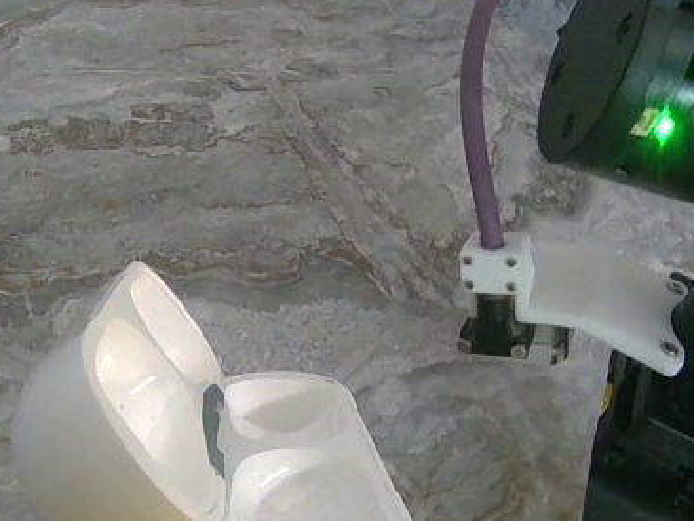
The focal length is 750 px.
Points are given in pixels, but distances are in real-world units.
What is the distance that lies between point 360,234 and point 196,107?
0.405ft

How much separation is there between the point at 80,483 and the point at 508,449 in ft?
1.00

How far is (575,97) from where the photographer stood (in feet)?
0.66

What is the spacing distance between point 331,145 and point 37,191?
0.18m

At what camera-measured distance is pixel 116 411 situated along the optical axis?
0.06m

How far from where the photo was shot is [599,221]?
515mm

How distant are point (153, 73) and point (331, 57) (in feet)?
0.47

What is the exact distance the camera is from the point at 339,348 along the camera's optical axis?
346mm

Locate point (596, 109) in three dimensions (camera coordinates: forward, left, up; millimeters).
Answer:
(187, -59, 36)

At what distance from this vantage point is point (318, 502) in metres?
0.07

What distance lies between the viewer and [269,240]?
0.38 m

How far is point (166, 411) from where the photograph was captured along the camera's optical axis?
0.234 feet

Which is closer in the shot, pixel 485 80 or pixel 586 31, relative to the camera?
pixel 586 31

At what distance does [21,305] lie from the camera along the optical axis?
296 millimetres

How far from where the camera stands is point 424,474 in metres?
0.31

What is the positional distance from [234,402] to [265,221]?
0.30 m

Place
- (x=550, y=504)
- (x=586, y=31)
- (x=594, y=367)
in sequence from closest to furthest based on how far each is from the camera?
(x=586, y=31) → (x=550, y=504) → (x=594, y=367)

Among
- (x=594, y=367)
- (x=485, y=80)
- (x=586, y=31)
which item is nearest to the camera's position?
(x=586, y=31)

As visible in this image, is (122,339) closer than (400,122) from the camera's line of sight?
Yes

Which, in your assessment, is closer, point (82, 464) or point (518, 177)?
point (82, 464)

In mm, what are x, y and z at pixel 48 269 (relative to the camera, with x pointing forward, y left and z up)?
(314, 129, -4)

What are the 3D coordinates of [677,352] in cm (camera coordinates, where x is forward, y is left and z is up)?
(24.2, -10.4, -3.0)
